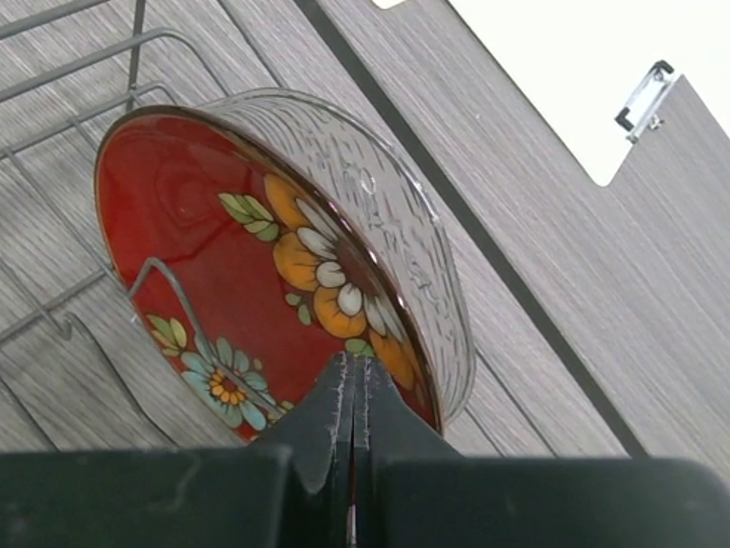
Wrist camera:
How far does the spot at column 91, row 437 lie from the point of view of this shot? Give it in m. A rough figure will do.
around 0.24 m
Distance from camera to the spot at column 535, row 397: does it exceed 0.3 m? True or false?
true
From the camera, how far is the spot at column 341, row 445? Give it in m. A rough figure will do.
around 0.08 m
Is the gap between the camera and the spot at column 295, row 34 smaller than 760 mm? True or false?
true
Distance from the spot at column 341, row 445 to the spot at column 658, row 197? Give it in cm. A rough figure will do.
around 48 cm
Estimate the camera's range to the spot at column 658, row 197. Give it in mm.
around 485 mm
